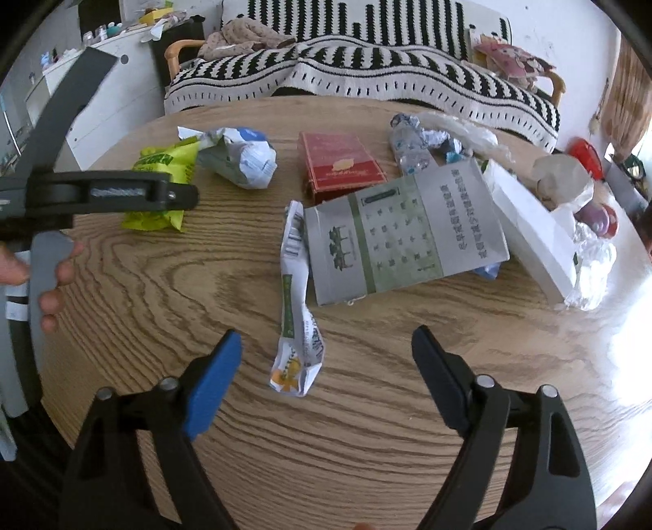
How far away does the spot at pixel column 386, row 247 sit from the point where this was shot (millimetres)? 119 millimetres
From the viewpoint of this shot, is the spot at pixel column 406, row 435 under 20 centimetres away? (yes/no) yes
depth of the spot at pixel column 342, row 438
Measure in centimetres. 9.7 centimetres
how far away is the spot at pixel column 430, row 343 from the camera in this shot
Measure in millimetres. 86 millimetres
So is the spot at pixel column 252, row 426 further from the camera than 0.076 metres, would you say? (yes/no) yes
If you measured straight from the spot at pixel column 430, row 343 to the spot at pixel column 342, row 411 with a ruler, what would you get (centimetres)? 5.5 centimetres
